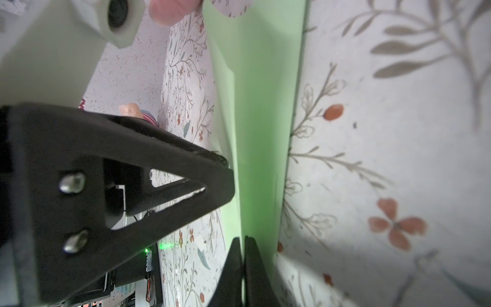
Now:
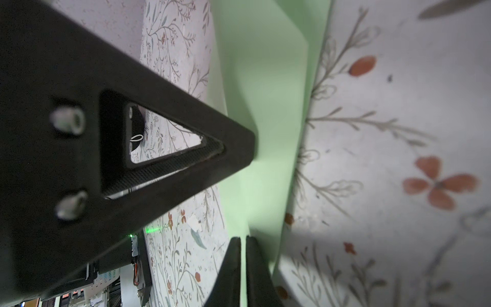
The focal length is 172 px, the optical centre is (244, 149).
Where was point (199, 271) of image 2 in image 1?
[204, 291]
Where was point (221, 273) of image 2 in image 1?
on the gripper
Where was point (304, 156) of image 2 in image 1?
[290, 187]
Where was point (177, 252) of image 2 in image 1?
[185, 271]
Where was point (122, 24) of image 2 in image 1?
[149, 56]
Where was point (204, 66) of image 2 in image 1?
[213, 98]
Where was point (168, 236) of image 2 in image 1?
[179, 254]
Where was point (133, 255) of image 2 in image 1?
[147, 270]
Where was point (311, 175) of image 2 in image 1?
[296, 206]
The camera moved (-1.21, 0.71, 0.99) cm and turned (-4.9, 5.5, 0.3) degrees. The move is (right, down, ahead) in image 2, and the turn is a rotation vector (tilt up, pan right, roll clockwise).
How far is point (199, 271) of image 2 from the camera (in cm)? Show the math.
In image 1: (204, 291)
Lens distortion: small, but non-square pixels can throw off triangulation
Depth by eye ≈ 14.9 cm
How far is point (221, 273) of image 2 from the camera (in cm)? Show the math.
In image 1: it moves with the camera, so can't triangulate
Depth by eye ≈ 6.8 cm
